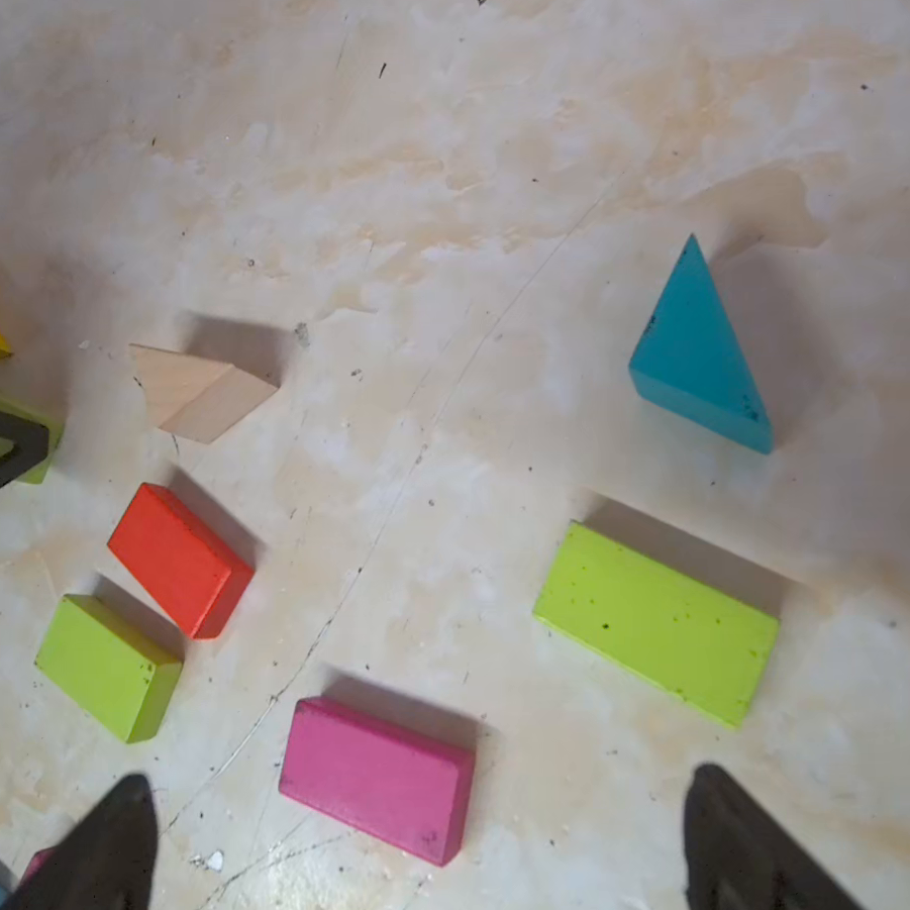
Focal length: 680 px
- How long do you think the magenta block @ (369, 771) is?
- 6.1 centimeters
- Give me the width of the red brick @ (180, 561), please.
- 3.4 centimeters
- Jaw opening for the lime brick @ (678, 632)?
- 2.8 centimeters
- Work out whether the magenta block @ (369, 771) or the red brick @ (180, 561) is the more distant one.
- the red brick
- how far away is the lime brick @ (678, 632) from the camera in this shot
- 18.4 centimeters
